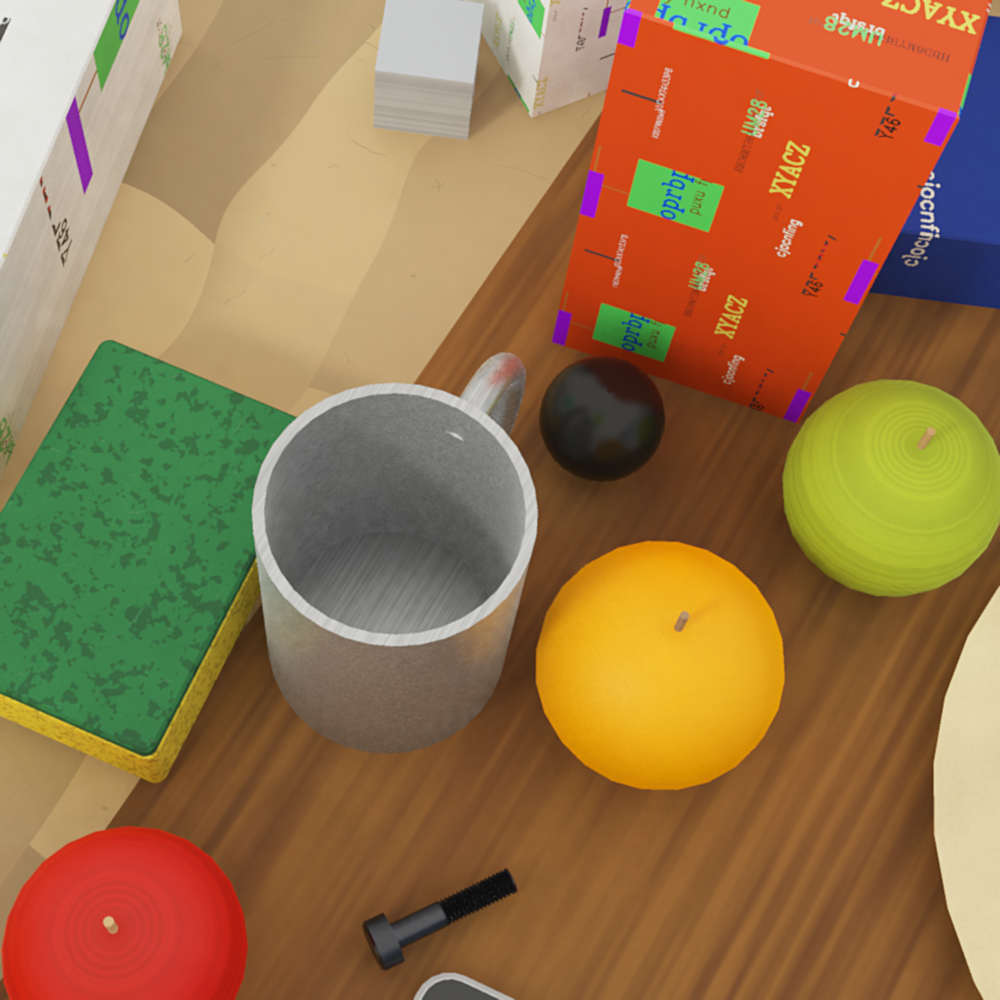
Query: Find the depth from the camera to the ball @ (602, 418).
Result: 557 mm
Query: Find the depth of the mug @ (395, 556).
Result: 570 mm
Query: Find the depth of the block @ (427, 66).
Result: 609 mm
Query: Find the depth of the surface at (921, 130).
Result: 453 mm
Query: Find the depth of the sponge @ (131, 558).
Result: 529 mm
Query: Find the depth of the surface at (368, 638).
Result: 456 mm
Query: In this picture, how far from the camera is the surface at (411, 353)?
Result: 604 mm
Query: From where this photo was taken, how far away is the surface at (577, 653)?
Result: 507 mm
